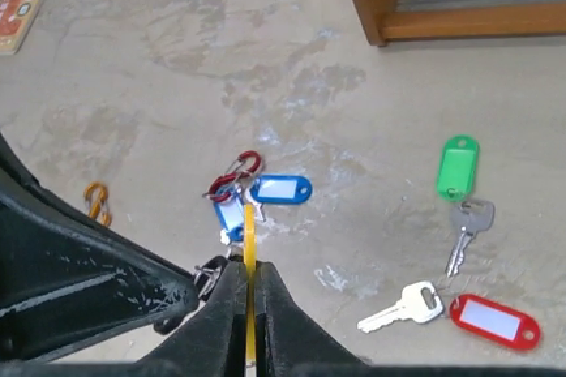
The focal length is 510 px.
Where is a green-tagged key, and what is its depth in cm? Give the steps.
Pixel: (459, 159)
Edges: (441, 165), (474, 171)
Size in the image = √((474 - 441)² + (171 - 165)²) = 34 px
Actual size ≈ 2.1 cm
Distance = focal length × actual size / size in the image = 510 × 2.1 / 34 = 31.5 cm
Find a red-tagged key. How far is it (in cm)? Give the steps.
Pixel: (491, 320)
Edges: (489, 338), (502, 305)
Size in the image = √((502 - 489)² + (338 - 305)²) = 35 px
Actual size ≈ 2.0 cm
Distance = focal length × actual size / size in the image = 510 × 2.0 / 35 = 29.1 cm
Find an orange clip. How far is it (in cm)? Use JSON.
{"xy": [97, 192], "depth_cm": 47.0}
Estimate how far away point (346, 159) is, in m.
0.38
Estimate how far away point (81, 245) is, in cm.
19.4
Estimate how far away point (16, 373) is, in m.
0.03
